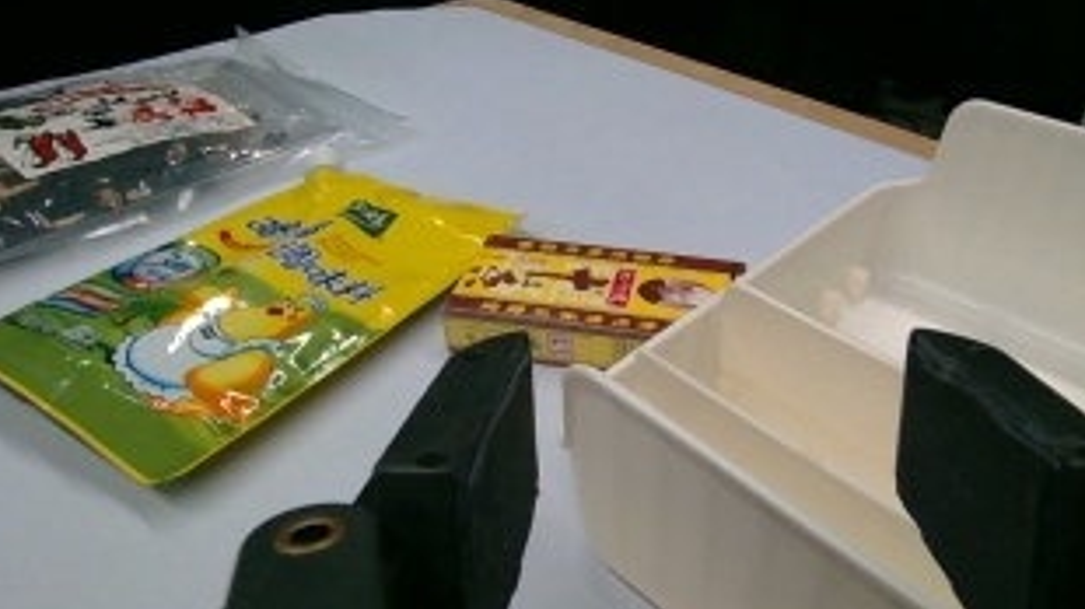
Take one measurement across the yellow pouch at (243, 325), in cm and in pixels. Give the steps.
Physical span ≈ 20.5 cm
Endpoints: (48, 416), (496, 210)
Span in the image = √((496 − 48)² + (416 − 210)²) = 493 px
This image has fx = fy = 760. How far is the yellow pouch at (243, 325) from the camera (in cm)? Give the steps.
Depth = focal length × physical span ÷ span in the image = 760 × 20.5 ÷ 493 = 31.6 cm
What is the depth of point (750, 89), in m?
0.601
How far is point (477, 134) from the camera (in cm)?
49.0
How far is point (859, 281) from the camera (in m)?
0.345
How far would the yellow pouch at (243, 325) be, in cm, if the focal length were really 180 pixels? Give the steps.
Depth = focal length × physical span ÷ span in the image = 180 × 20.5 ÷ 493 = 7.5 cm
